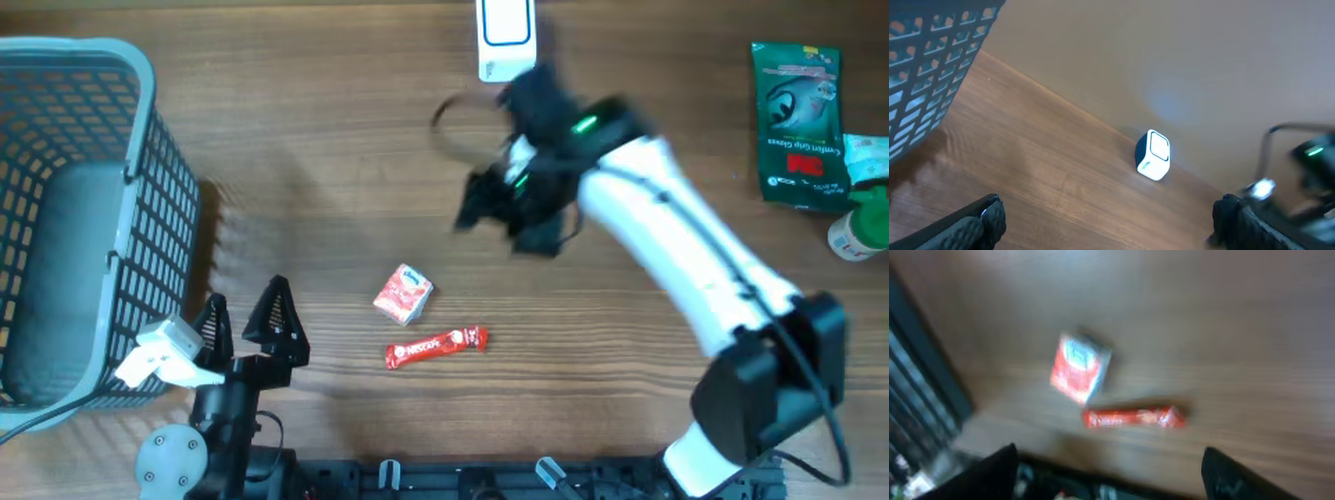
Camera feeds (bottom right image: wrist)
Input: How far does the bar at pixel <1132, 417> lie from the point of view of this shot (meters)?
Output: 0.272 m
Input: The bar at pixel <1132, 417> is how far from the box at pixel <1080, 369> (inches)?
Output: 3.4 in
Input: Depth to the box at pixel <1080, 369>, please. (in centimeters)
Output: 25.4 cm
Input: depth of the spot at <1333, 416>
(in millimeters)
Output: 195 mm
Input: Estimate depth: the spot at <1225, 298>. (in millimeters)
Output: 182 mm
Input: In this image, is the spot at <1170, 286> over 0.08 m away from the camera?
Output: Yes
